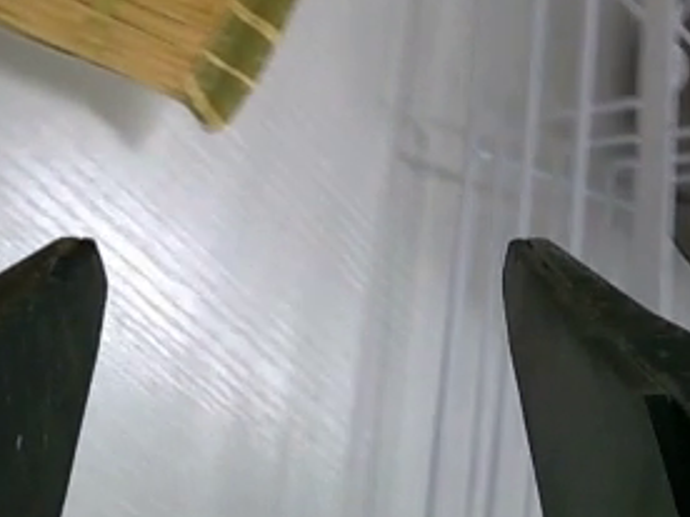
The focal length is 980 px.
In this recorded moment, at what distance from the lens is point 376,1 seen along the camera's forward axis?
342 mm

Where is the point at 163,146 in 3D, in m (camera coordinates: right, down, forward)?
(-0.054, -0.034, 0.289)

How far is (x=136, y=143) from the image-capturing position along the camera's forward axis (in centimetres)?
28.4

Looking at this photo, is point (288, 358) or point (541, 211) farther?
point (541, 211)

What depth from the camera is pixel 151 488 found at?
0.284m

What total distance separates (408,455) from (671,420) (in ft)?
0.881

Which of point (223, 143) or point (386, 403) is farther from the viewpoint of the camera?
point (386, 403)

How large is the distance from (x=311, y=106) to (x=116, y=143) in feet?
0.236

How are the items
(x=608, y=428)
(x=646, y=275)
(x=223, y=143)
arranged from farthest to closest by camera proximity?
(x=223, y=143)
(x=646, y=275)
(x=608, y=428)

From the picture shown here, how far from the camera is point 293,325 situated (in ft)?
1.037

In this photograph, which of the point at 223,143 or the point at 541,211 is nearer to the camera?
the point at 223,143

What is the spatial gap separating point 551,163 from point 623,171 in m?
0.048

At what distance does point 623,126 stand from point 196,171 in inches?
8.52

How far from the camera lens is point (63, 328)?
0.430ft

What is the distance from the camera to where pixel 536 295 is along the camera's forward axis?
12.8 cm

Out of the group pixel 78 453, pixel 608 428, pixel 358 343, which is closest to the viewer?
pixel 608 428

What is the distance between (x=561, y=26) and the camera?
15.99 inches

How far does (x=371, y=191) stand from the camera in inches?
13.28

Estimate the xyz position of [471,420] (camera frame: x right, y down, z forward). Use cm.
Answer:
(4.6, 5.8, 36.3)

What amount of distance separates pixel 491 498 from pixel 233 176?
0.492 ft

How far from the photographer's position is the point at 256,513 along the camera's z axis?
0.306 meters

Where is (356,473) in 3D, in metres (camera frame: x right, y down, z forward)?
(0.004, 0.070, 0.329)

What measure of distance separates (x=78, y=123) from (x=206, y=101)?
39 mm
